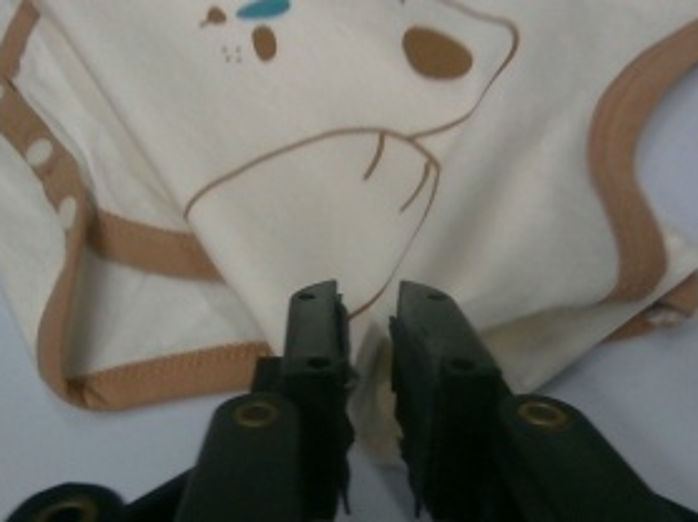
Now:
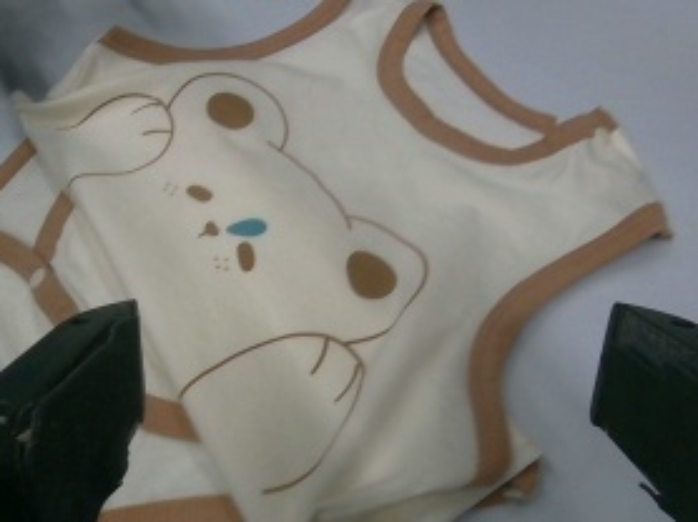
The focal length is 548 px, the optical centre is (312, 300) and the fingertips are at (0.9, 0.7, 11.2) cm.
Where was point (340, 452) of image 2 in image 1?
[415, 269]
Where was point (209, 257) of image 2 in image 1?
[215, 48]
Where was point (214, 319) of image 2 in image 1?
[226, 119]
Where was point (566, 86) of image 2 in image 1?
out of view
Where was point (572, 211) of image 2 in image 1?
out of view
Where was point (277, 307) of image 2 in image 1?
[311, 99]
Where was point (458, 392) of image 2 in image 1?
[577, 183]
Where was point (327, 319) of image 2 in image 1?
[381, 110]
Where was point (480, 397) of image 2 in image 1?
[611, 188]
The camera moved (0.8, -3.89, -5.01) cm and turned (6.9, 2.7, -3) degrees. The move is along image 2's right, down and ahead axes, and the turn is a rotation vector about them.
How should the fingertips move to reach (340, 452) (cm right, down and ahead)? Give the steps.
Match in image 1: (415, 269)
Lens distortion: small
Corrected for the turn = (415, 269) rotated by (-6.9, -2.7, 3) degrees = (388, 340)
Disparity in y = 340 - 452 = -112 px
Pixels from centre = 340 - 300 = 40 px
Depth = (focal length · move down - pixels from centre · move ahead) / disparity = (548 · (-3.89) - 40 · (-5.01)) / (-112) = (-2131.72 - (-200.4)) / (-112) = -1931.32 / (-112) = 17.2 cm
Right of the camera = (x - centre x) · depth / focal length = (340 - 312) · 17.2 / 548 = 0.9 cm
Down from the camera = (y - centre y) · depth / focal length = (452 - 300) · 17.2 / 548 = 4.8 cm
From the fingertips = (right, down, depth) - fingertips = (0.9, 4.8, 17.2) - (0.9, 0.7, 11.2) = (0.0, 4.1, 6.0) cm
If I closed now, would that point be between the fingertips? no
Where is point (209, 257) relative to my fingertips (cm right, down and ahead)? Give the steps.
Match in image 1: (215, 48)
Lens distortion: small
Corrected for the turn = (215, 48) rotated by (-6.9, -2.7, 3) degrees = (204, 117)
Disparity in y = 117 - 257 = -140 px
Pixels from centre = 117 - 300 = -183 px
Depth = (focal length · move down - pixels from centre · move ahead) / disparity = (548 · (-3.89) - (-183) · (-5.01)) / (-140) = (-2131.72 - 916.83) / (-140) = -3048.55 / (-140) = 21.8 cm
Right of the camera = (x - centre x) · depth / focal length = (209 - 312) · 21.8 / 548 = -4.1 cm
Down from the camera = (y - centre y) · depth / focal length = (257 - 300) · 21.8 / 548 = -1.7 cm
From the fingertips = (right, down, depth) - fingertips = (-4.1, -1.7, 21.8) - (0.9, 0.7, 11.2) = (-5.0, -2.4, 10.6) cm
If I closed now, would that point be between the fingertips? no
